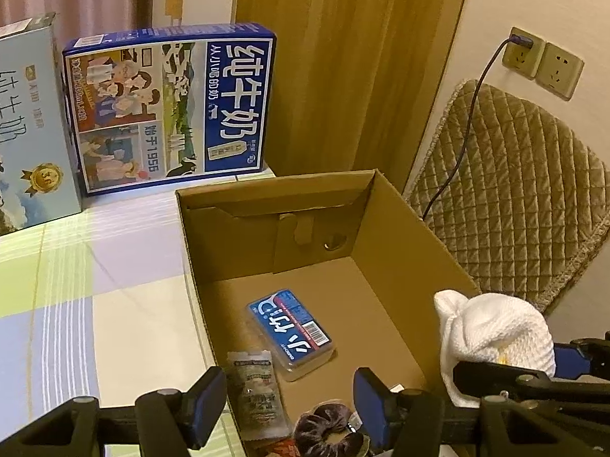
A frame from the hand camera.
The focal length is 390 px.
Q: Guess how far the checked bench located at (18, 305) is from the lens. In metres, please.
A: 0.368 m.
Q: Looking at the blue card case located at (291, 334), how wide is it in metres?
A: The blue card case located at (291, 334): about 0.051 m.
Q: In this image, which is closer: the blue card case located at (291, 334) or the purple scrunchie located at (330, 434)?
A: The purple scrunchie is closest.
